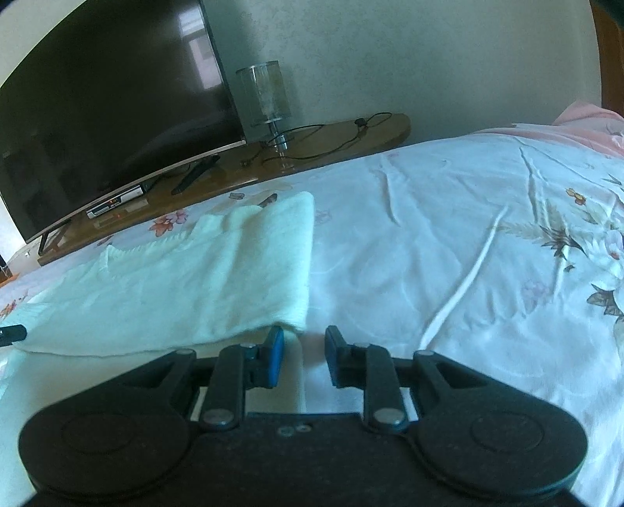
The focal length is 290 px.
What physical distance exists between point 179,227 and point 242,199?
0.296 feet

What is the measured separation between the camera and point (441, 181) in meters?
0.28

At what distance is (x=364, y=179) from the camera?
321 mm

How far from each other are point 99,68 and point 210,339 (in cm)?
92.9

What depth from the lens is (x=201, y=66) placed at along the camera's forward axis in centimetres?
60.7

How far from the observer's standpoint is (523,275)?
0.521 ft

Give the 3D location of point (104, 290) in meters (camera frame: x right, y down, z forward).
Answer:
(-0.225, 0.027, 0.267)

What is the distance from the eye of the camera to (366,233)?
0.24 m

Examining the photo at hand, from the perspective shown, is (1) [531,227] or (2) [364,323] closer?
(2) [364,323]

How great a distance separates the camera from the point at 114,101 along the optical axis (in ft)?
2.06

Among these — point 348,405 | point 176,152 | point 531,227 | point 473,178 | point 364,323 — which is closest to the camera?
point 348,405

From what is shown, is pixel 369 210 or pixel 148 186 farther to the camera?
pixel 148 186

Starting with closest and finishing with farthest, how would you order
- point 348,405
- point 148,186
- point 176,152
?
point 348,405, point 176,152, point 148,186

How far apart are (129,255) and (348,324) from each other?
11.59 inches

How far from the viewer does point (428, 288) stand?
6.96 inches

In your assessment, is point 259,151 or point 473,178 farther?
point 259,151

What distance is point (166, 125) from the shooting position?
27.72 inches

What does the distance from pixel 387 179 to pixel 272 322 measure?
0.21 meters

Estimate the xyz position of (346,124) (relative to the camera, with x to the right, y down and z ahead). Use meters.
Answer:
(0.132, -0.468, 0.878)

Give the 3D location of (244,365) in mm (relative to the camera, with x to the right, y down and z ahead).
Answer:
(-19, 31, 86)

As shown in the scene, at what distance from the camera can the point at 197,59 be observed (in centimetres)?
59.2

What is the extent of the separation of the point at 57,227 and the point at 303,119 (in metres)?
1.10

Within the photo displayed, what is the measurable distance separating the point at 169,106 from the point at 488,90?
1.14 metres
